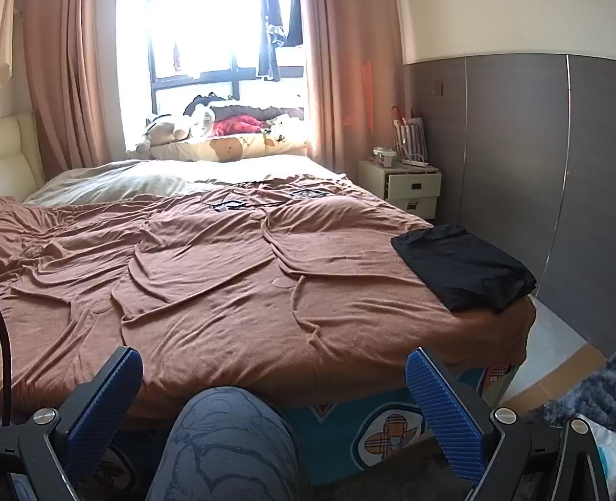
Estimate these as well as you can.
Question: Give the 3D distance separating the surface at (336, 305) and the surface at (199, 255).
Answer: 35.0 cm.

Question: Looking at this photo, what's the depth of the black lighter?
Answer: Not in frame.

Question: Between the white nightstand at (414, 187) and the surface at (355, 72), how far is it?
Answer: 85.0 cm.

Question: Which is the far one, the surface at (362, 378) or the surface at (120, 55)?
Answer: The surface at (120, 55).

